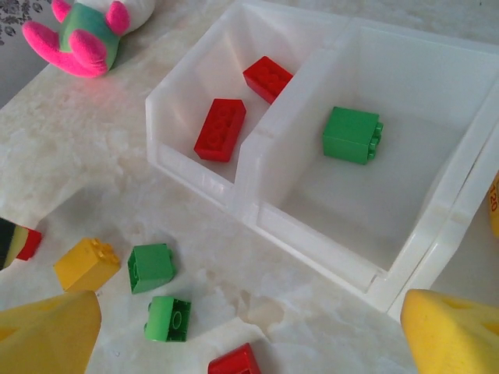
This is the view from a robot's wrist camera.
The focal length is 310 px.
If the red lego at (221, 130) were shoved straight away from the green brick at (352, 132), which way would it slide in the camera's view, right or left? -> Left.
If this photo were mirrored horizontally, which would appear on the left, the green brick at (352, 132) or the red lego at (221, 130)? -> The green brick.
